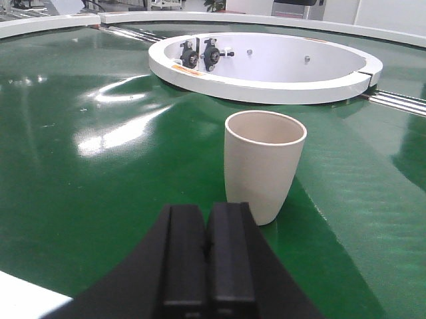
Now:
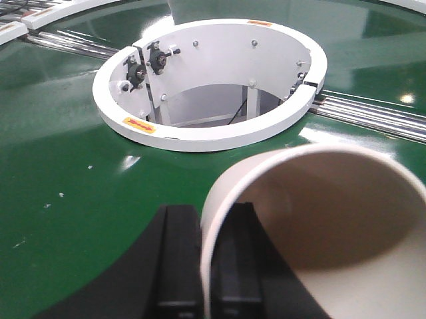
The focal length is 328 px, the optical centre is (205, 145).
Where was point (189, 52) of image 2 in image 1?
[241, 58]
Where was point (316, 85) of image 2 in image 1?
[371, 75]
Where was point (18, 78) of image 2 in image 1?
[82, 44]
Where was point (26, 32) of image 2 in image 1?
[99, 23]
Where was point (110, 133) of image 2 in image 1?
[156, 81]
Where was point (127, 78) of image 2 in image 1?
[180, 59]
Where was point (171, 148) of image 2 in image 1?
[213, 94]
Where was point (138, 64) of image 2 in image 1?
[193, 50]
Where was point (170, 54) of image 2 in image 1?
[224, 54]
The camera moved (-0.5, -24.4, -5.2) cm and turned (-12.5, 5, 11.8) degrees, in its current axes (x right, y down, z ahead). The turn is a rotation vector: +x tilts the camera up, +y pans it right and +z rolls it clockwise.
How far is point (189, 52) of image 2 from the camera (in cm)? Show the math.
In image 1: (241, 58)
Lens distortion: small
Corrected for the turn = (241, 58) rotated by (12.5, -5, -11.8) degrees = (186, -27)
Shift in y = -27 - 52 = -79 px
Pixels from centre = -27 - 145 = -172 px
Depth = (focal length * move down - pixels from centre * move ahead) / shift = (328 * (-24.4) - (-172) * (-5.2)) / (-79) = (-8003.2 - 894.4) / (-79) = -8897.6 / (-79) = 112.6 cm
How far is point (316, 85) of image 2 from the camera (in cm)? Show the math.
In image 1: (371, 75)
Lens distortion: small
Corrected for the turn = (371, 75) rotated by (12.5, -5, -11.8) degrees = (323, -32)
Shift in y = -32 - 85 = -117 px
Pixels from centre = -32 - 145 = -177 px
Depth = (focal length * move down - pixels from centre * move ahead) / shift = (328 * (-24.4) - (-177) * (-5.2)) / (-117) = (-8003.2 - 920.4) / (-117) = -8923.6 / (-117) = 76.3 cm
